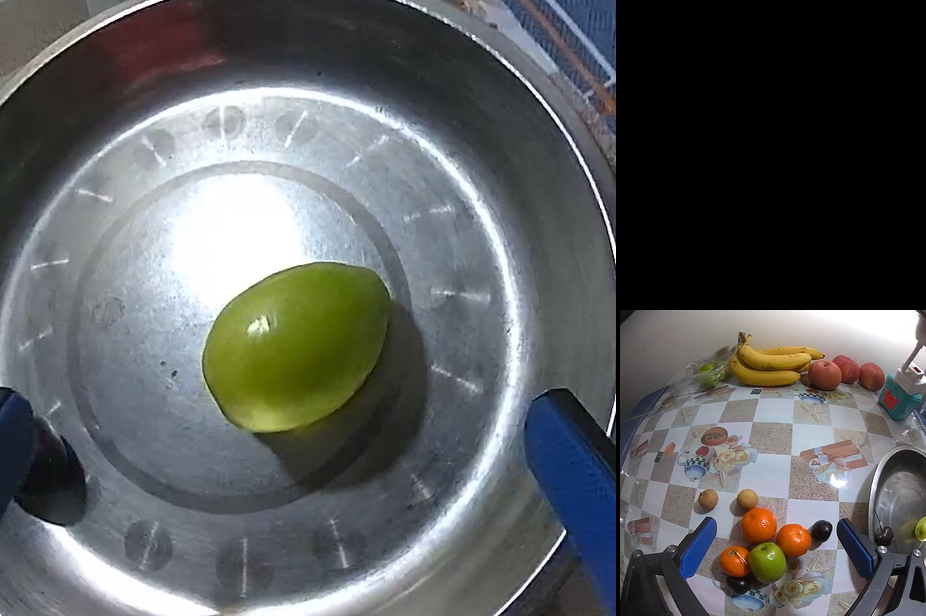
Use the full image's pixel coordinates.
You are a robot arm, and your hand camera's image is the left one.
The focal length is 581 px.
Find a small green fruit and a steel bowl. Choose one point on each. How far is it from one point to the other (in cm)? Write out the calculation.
Small green fruit: pixel (295, 346), depth ≈ 13.7 cm
Steel bowl: pixel (611, 240), depth ≈ 12.8 cm
Offset in the image plane ≈ 8.3 cm
Depth offset = 13.7 - 12.8 = 0.9 cm
Straight-line distance = sqrt(offset in the image plane^2 + depth offset^2) = sqrt(8.3^2 + 0.9^2) = 8.3 cm
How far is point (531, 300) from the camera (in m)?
0.154
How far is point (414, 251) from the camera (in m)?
0.174
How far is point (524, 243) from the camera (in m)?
0.158
